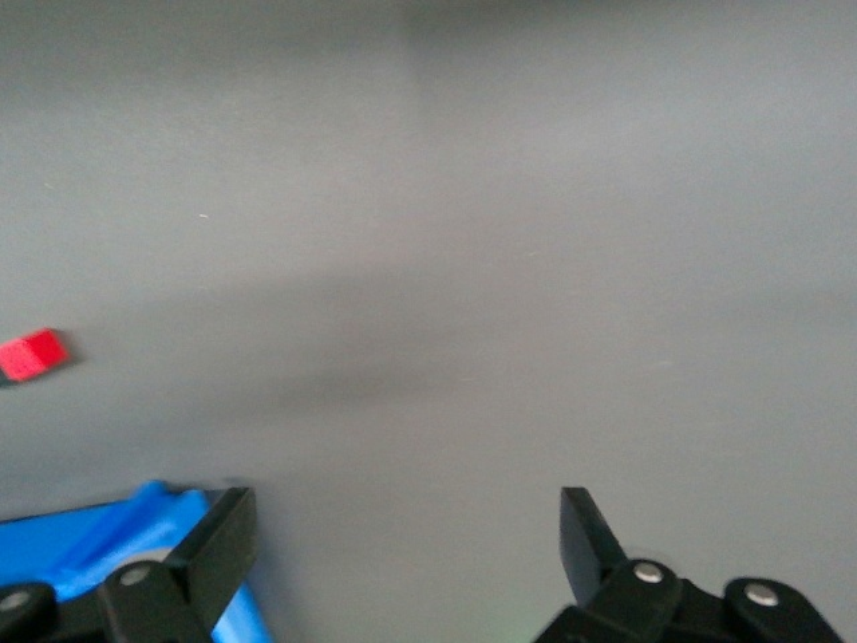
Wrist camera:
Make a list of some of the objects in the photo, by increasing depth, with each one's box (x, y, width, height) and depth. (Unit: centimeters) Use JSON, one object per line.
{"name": "blue plastic bag", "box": [0, 482, 272, 161], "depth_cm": 49.3}
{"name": "red block", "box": [0, 328, 68, 54], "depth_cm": 50.3}

